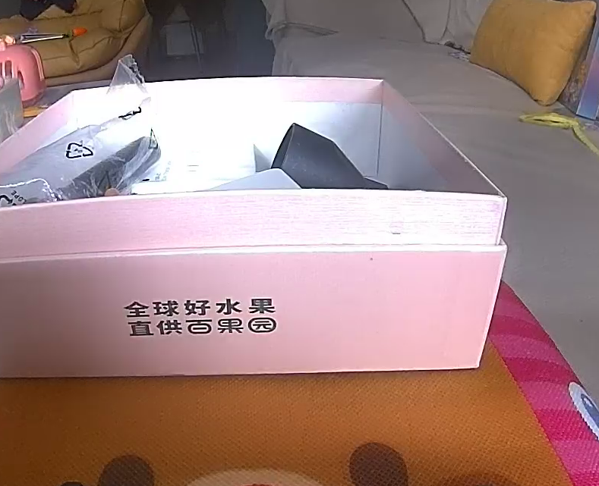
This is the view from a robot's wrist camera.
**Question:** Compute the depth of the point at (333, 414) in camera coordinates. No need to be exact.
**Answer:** 18 centimeters

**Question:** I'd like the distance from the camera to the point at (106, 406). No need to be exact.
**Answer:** 18 centimeters

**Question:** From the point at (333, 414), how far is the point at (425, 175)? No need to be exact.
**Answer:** 13 centimeters

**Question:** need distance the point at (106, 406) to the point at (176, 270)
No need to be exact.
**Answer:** 5 centimeters

